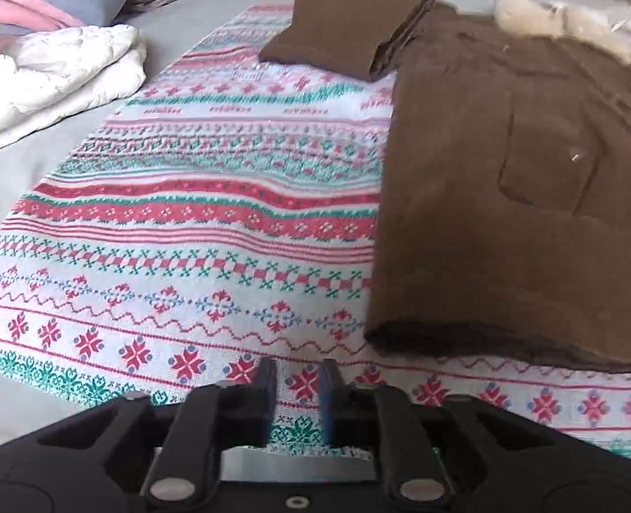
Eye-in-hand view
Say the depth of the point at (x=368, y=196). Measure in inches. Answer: Around 9.9 in.
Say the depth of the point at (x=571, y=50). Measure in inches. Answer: Around 18.8 in.
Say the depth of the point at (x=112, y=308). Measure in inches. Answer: Around 7.9 in.
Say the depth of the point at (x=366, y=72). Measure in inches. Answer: Around 15.0 in.
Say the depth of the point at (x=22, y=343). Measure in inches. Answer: Around 7.4 in.
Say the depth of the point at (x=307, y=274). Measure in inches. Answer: Around 8.4 in.
